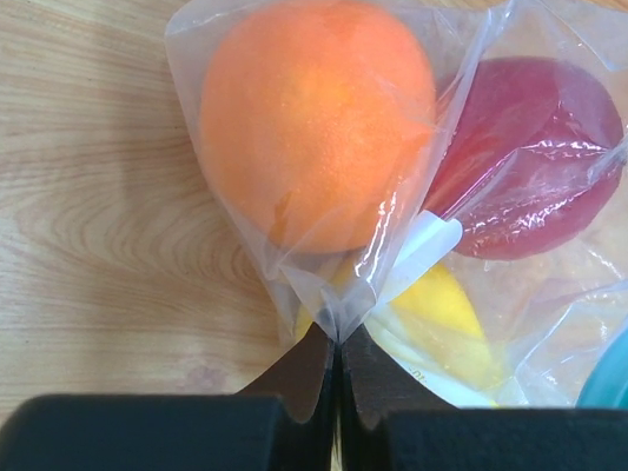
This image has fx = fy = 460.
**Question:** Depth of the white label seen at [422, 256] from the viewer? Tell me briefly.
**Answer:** Approximately 5.6 in.

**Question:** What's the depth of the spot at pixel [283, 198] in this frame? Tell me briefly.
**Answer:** About 5.0 in from the camera.

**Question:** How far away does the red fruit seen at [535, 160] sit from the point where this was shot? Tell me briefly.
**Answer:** It's about 6.4 in away.

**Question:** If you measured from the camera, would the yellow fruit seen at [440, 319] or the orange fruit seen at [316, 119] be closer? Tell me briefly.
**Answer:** That would be the orange fruit.

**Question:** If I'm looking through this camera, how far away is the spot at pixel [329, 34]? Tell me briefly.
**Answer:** About 5.0 in from the camera.

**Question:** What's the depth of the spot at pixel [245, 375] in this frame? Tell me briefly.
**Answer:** Around 7.2 in.

